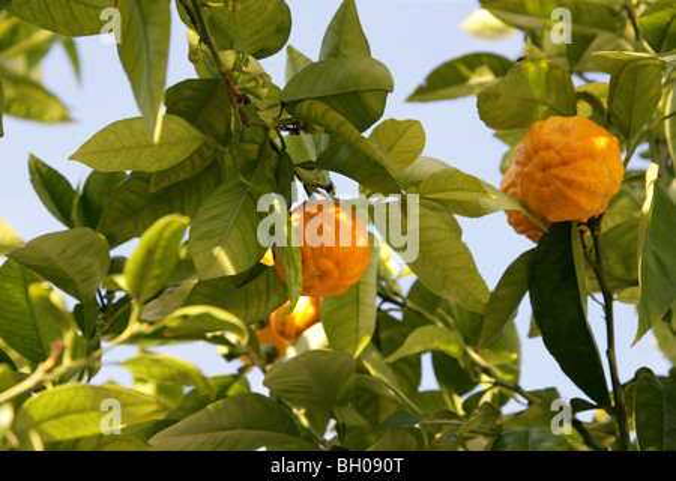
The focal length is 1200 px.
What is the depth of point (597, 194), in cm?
68.8
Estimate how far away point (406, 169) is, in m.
0.67
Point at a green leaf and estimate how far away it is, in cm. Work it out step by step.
Location: (565, 311)
Opposite edges: (544, 233), (601, 405)
Size in pixels = √((601 - 544)² + (405 - 233)²) = 181 px
Actual size ≈ 10.4 cm
Depth = focal length × actual size / size in pixels = 1200 × 10.4 / 181 = 69.0 cm
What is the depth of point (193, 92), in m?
0.64
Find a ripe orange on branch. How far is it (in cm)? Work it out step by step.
Location: (564, 172)
Opposite edges: (507, 214), (613, 136)
Size in pixels = √((613 - 507)² + (214 - 136)²) = 132 px
Actual size ≈ 7.6 cm
Depth = focal length × actual size / size in pixels = 1200 × 7.6 / 132 = 69.1 cm
